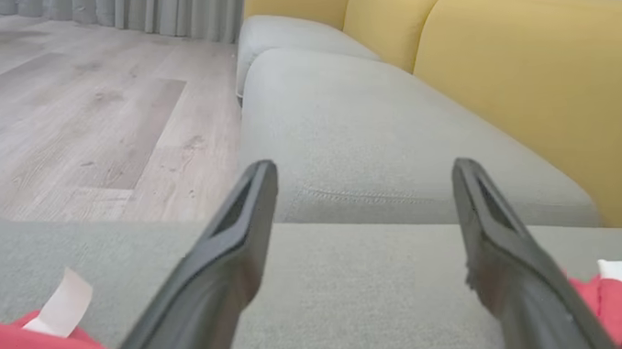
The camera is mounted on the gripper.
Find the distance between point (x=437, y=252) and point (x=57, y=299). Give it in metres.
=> 0.290m
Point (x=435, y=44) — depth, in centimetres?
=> 149.2cm
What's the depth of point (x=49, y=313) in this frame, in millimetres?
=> 270mm
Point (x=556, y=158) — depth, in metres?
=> 0.863m
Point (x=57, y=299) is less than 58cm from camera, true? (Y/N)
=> Y
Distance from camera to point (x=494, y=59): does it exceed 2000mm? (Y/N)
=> N
